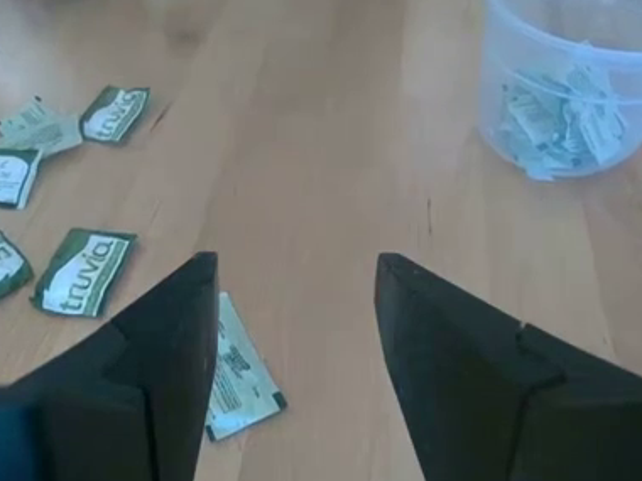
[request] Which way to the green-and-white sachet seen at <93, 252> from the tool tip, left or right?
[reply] That's left.
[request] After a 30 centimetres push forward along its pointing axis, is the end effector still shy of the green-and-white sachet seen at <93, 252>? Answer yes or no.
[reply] no
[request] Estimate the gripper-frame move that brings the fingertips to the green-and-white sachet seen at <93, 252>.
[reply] You'd move 8.6 centimetres to the left, 6.5 centimetres down and 15.3 centimetres forward.
